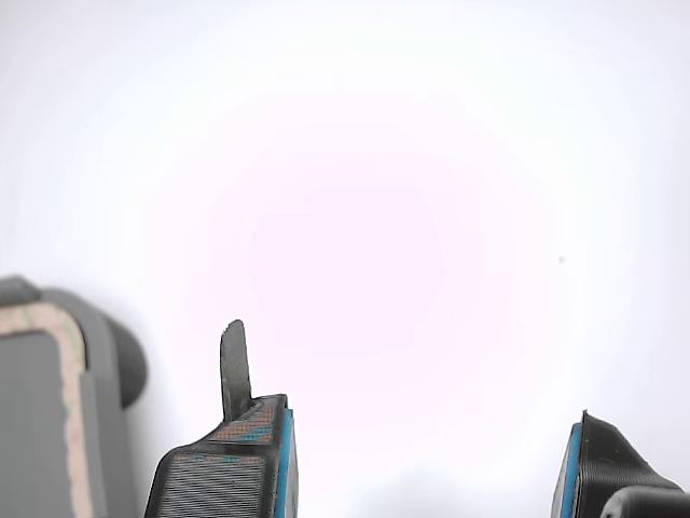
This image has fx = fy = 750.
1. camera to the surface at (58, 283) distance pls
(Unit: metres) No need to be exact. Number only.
0.34
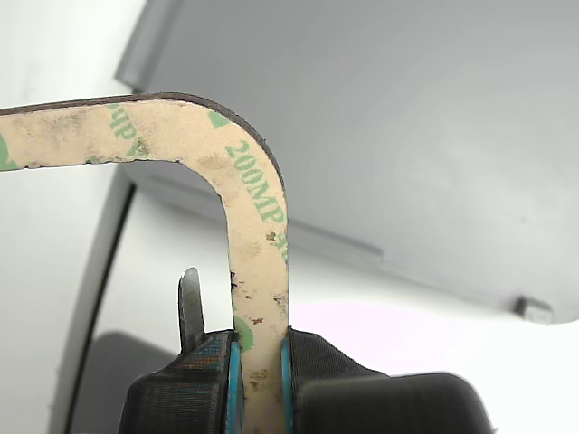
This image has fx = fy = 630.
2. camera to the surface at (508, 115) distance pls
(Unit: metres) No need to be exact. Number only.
0.26
